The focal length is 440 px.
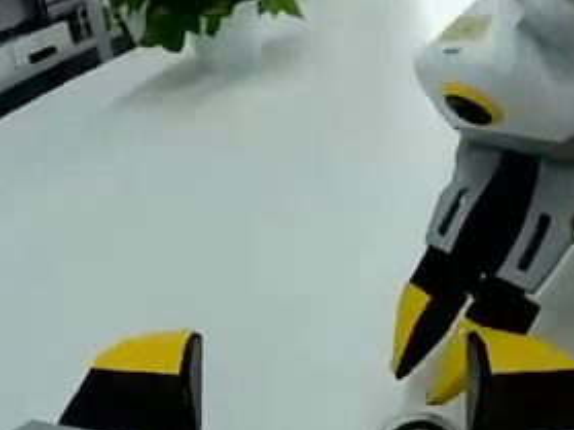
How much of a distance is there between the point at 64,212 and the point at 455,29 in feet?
1.470

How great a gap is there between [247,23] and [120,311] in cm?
65.1

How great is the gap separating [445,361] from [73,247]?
352mm

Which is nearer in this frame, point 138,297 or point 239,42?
point 138,297

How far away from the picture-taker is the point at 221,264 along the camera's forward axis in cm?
34.1

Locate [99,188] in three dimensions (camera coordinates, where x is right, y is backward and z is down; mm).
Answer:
(-227, -493, -24)

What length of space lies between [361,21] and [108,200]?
83.7cm

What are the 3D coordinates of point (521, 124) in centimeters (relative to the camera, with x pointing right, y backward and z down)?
(9.2, -15.2, -3.4)

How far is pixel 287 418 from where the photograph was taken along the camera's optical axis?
0.723ft

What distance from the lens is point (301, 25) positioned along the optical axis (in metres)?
1.098

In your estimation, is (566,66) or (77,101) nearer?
(566,66)

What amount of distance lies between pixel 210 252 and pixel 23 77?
2203 mm

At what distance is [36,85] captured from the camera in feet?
7.926

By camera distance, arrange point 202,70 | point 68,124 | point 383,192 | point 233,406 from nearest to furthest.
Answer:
point 233,406 < point 383,192 < point 68,124 < point 202,70

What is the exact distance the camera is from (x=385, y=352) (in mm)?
244

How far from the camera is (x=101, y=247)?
38.8cm

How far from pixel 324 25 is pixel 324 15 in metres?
0.163

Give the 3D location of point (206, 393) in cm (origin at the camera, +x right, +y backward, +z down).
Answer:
(-5.0, -24.3, 10.7)

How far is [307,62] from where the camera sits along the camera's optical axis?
773 mm

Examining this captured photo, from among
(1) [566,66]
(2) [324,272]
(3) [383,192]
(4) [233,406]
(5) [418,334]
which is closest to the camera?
(1) [566,66]

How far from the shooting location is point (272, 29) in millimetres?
1114

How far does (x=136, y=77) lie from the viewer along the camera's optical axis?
92.9cm

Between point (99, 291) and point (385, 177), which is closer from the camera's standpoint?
point (99, 291)
